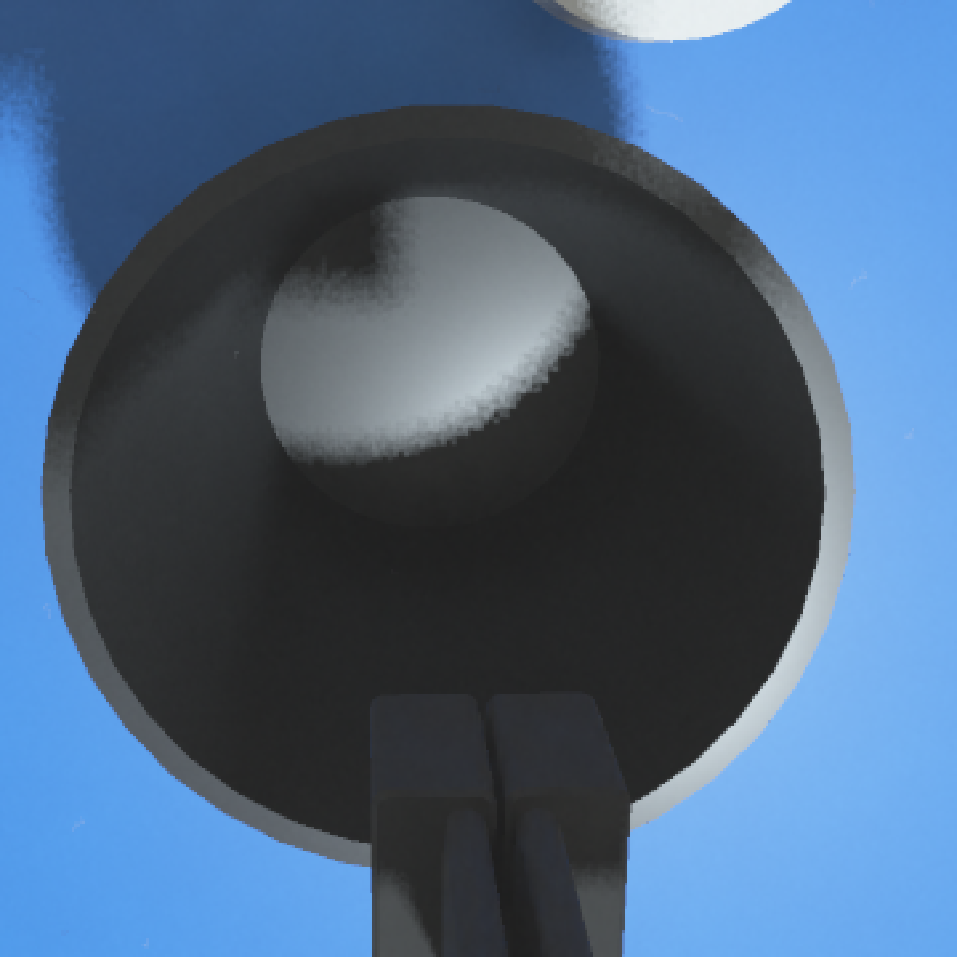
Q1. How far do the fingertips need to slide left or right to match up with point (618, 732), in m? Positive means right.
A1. +0.02

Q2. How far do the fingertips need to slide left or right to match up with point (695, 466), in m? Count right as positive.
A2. +0.03

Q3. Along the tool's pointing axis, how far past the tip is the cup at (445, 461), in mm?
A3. 97

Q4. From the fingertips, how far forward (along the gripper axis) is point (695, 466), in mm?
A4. 56

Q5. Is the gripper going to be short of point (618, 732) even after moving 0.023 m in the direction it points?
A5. yes

